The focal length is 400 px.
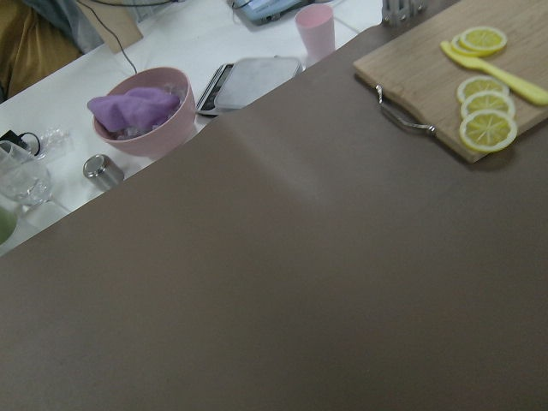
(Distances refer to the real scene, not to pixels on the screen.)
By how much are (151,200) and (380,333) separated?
361 mm

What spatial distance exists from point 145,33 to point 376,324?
3.310 ft

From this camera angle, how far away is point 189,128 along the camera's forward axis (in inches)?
28.66

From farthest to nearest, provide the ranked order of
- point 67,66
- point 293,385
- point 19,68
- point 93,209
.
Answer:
point 19,68
point 67,66
point 93,209
point 293,385

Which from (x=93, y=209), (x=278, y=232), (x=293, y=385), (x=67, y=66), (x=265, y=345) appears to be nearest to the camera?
(x=293, y=385)

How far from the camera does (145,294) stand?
489 millimetres

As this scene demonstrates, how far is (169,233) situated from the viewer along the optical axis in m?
0.530

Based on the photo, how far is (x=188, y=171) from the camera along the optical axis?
22.91 inches

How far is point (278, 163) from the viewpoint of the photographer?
543mm

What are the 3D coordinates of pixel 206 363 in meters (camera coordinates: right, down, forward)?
(-0.071, 0.164, 0.420)

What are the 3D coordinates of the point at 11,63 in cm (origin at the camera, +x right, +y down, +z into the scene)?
(-83.2, -45.6, 125.2)

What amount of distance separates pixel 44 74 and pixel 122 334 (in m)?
1.118

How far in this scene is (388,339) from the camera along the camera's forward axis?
0.382 metres

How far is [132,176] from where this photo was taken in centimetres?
60.9

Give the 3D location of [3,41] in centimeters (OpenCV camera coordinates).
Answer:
(-83.3, -51.2, 121.7)

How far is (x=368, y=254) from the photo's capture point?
1.429ft

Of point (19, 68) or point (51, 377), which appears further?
point (19, 68)

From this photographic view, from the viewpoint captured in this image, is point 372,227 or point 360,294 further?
point 372,227

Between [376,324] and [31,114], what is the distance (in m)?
1.010

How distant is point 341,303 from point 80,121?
79.2cm

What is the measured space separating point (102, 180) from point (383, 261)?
21.02 inches

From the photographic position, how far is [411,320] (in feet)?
1.264

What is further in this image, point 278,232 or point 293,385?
point 278,232
